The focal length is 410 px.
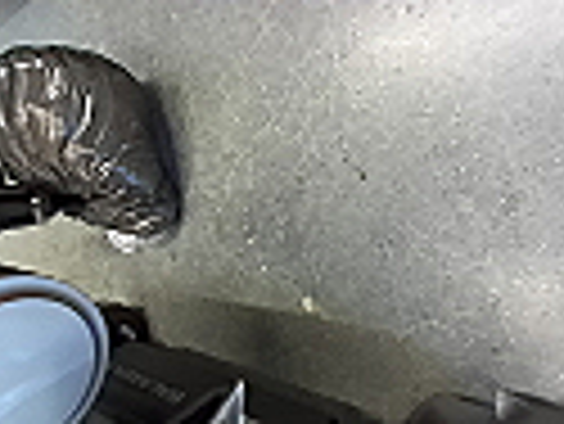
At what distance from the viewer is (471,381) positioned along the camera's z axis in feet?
1.231

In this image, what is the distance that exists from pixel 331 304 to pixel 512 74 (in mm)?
299

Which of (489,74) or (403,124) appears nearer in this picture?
(489,74)

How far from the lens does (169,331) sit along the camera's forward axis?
0.689m

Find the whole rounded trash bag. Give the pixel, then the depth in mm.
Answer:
[78,128], 541 mm

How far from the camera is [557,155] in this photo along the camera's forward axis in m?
0.314

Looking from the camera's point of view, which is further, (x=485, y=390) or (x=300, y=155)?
(x=300, y=155)

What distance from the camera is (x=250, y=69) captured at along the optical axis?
0.515 meters

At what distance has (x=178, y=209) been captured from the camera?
0.635 meters

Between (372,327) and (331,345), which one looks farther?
(331,345)

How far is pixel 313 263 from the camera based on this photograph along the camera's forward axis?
48.3 centimetres

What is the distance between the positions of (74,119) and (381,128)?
38.5 cm

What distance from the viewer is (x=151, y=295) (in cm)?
71.1

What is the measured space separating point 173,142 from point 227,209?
146 millimetres

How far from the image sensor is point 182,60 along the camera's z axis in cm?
59.3

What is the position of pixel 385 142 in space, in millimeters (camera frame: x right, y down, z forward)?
(106, -72, 410)

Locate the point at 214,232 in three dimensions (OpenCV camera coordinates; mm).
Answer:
(-95, 29, 590)

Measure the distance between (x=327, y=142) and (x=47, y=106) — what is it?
355 mm
